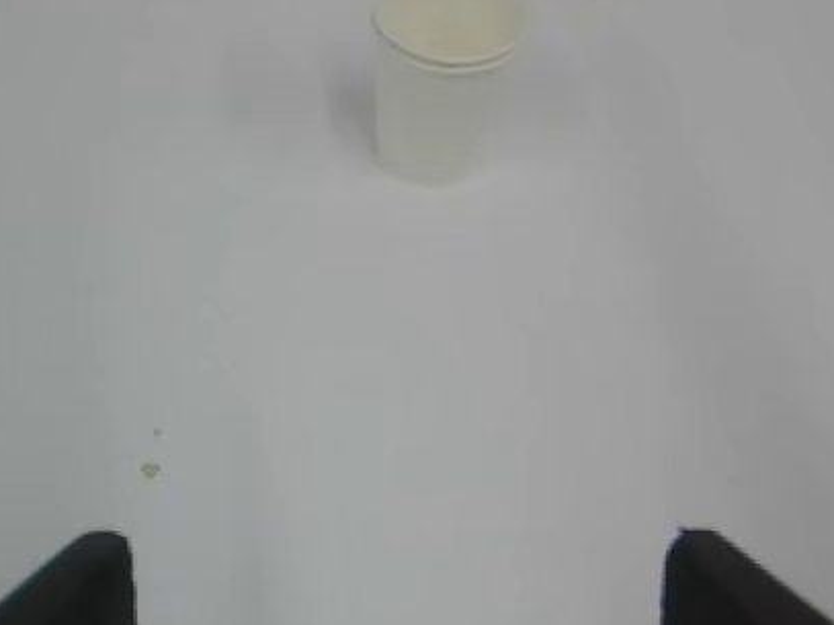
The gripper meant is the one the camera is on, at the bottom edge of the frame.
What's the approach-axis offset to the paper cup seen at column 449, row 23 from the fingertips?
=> Approx. 38.8 cm.
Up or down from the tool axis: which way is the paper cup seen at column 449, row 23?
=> Up.
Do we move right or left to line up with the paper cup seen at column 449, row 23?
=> Right.
